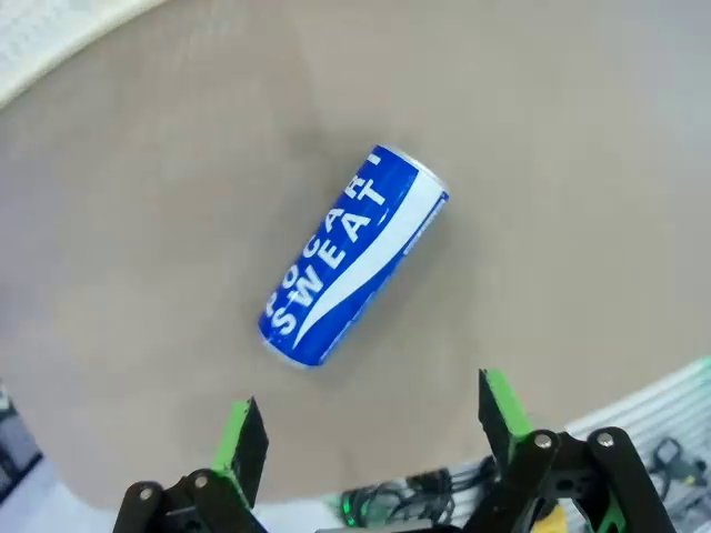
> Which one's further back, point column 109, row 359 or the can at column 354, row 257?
point column 109, row 359
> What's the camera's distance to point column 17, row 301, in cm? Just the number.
21.8
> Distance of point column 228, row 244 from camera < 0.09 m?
No
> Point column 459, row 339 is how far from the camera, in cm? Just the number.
25.9
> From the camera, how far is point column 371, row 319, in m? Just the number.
0.245
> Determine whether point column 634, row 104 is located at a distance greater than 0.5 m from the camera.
No
